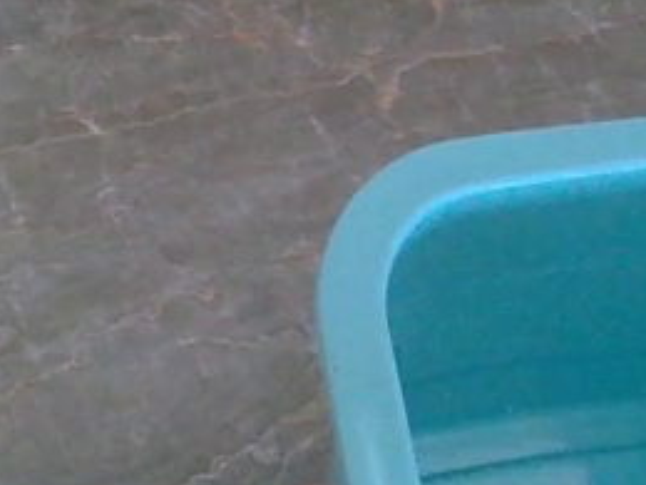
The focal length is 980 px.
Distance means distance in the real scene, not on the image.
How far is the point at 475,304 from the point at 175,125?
0.20 m

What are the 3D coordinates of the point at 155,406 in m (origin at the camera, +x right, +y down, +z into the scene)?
(-0.065, 0.063, 0.377)

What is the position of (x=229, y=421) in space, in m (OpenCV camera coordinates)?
(-0.036, 0.069, 0.379)

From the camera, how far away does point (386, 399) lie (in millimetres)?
196

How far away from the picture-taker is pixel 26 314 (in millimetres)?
387

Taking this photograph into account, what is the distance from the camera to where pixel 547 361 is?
1.155 feet

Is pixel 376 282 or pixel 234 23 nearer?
pixel 376 282

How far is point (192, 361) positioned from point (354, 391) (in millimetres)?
201

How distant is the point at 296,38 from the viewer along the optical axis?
0.47 m

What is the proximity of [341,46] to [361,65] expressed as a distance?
1.4 centimetres

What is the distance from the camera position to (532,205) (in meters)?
0.24

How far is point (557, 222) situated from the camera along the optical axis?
24.8 centimetres

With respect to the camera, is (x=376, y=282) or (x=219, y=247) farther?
(x=219, y=247)

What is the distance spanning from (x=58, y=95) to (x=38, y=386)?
13.6 centimetres

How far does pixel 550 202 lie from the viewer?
237mm

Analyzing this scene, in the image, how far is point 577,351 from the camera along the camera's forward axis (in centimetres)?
34.6

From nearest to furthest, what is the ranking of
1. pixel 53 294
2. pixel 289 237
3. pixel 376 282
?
1. pixel 376 282
2. pixel 53 294
3. pixel 289 237

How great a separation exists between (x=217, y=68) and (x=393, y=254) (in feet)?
0.86

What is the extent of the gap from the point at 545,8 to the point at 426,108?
0.10 meters

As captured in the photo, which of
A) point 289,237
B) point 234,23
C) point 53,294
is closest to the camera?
point 53,294

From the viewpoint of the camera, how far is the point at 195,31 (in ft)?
1.51

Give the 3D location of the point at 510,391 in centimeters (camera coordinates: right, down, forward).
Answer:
(7.1, 5.6, 37.3)
